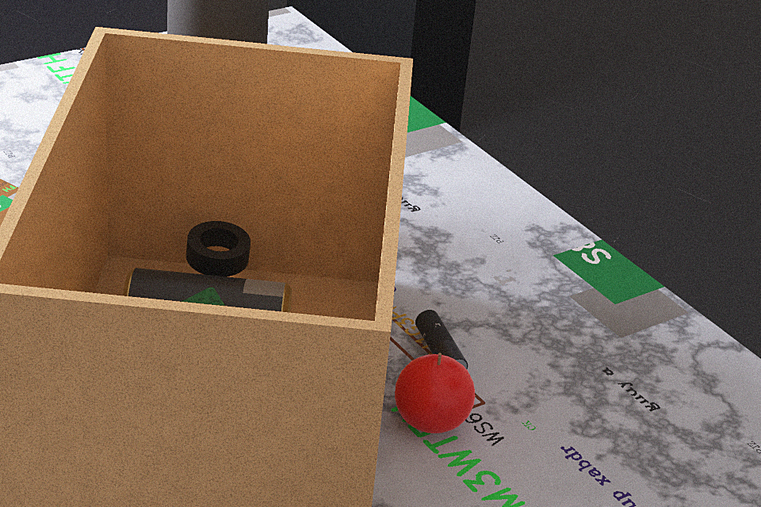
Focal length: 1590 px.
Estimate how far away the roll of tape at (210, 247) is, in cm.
130.8
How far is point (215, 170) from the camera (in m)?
1.352
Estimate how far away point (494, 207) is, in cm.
153.7
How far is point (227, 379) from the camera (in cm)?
100.4
